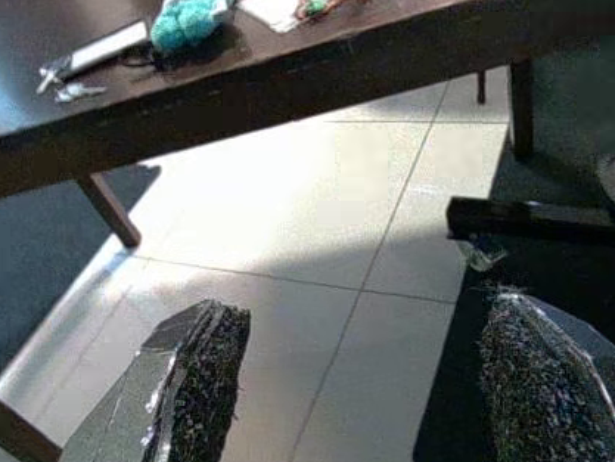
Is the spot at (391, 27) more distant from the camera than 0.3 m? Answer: Yes
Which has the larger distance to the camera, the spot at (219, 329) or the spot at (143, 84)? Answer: The spot at (143, 84)
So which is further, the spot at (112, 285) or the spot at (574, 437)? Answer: The spot at (112, 285)
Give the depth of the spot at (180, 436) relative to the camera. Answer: 0.075 m
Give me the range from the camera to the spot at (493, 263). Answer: 1.077 m
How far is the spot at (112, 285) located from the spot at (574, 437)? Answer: 1.336 m
